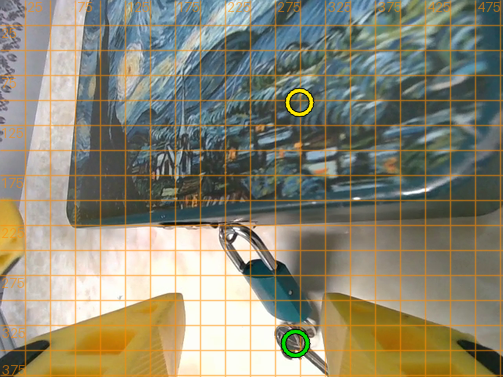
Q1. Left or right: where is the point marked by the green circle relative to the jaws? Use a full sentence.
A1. Compared with the jaws, the point marked by the green circle is off to the right.

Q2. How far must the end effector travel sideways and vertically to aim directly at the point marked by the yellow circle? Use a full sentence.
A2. The gripper is lined up with the point marked by the yellow circle once it moves 0.009 m to the right and 0.061 m up.

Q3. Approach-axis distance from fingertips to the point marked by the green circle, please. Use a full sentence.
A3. The gripper's remaining advance to be level with the point marked by the green circle is 0.026 m.

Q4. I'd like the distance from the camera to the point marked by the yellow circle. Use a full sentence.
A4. The point marked by the yellow circle lies at roughly 0.064 m from the camera.

